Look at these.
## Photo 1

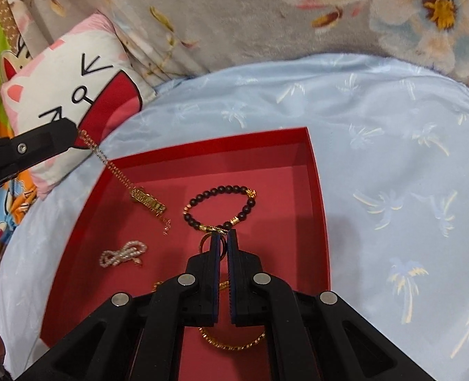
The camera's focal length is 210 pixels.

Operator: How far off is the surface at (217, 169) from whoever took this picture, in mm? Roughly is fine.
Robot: 233 mm.
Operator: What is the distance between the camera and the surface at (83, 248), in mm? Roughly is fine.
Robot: Around 191 mm.
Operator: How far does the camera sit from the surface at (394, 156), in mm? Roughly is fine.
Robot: Around 178 mm.
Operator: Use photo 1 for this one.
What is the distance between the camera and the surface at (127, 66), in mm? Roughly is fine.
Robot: Looks like 368 mm.
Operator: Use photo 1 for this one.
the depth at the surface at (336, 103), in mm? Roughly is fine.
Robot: That's 235 mm.
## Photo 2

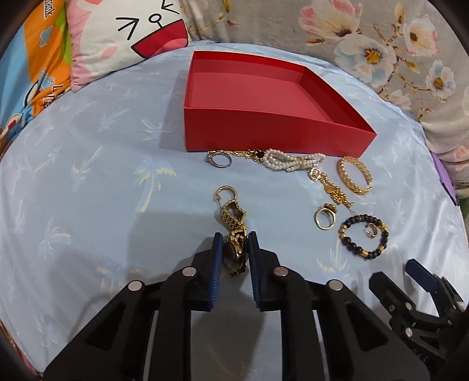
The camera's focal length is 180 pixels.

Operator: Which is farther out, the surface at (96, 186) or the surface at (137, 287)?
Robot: The more distant is the surface at (96, 186).
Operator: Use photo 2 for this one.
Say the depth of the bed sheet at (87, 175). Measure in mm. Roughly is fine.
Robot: About 139 mm.
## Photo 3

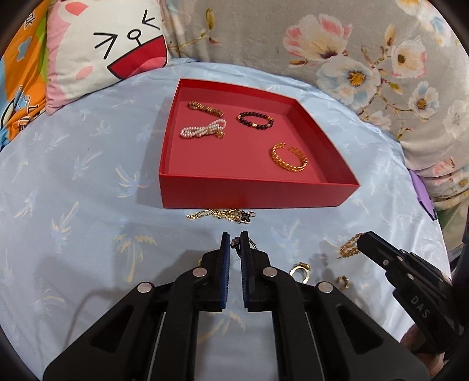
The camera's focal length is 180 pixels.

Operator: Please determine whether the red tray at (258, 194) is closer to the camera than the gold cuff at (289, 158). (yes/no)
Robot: Yes.
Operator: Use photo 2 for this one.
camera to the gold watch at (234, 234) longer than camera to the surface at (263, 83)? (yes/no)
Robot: No.
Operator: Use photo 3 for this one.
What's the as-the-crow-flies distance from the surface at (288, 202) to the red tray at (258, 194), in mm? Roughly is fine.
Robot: roughly 46 mm
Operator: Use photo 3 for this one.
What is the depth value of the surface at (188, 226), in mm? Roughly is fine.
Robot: 166 mm.
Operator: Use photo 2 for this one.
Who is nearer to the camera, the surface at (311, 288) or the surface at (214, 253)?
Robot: The surface at (311, 288) is closer to the camera.
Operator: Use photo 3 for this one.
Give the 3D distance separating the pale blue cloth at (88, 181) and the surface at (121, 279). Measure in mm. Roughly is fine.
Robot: I'd say 120 mm.
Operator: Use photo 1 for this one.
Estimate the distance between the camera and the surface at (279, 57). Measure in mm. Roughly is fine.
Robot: That's 322 mm.
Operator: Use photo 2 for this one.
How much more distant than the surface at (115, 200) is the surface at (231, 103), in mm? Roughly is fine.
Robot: About 106 mm.
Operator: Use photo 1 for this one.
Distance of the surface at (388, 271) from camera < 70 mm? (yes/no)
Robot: No.
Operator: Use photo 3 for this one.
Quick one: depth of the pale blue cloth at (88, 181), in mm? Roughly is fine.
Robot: Close to 158 mm.
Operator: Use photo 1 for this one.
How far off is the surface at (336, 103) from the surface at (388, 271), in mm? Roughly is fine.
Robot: Best guess: 204 mm.
